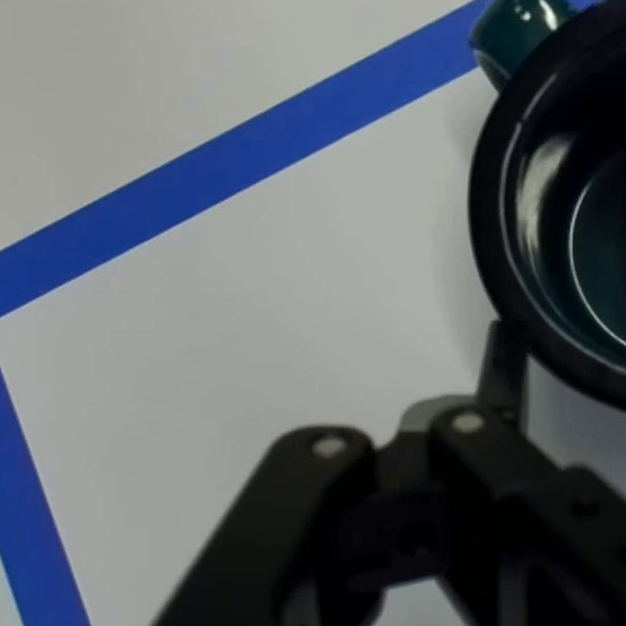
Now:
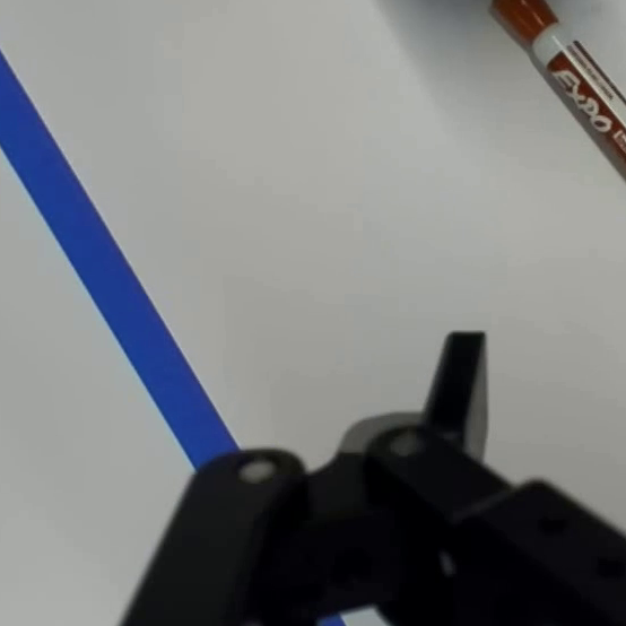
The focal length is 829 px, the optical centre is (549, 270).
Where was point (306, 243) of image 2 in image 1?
out of view
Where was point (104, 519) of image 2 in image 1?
out of view
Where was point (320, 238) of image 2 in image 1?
out of view
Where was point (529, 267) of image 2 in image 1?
out of view
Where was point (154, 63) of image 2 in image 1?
[204, 471]
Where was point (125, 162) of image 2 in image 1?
[148, 594]
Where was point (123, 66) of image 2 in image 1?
[167, 470]
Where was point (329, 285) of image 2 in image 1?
out of view
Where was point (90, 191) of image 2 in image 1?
out of view
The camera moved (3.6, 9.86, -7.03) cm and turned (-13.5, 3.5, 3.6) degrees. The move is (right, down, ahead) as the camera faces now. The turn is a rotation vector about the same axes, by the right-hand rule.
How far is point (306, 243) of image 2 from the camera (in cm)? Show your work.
In image 1: out of view, so can't triangulate
Estimated depth: about 36.0 cm
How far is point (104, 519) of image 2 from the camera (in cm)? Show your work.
In image 1: out of view, so can't triangulate
Estimated depth: about 38.0 cm
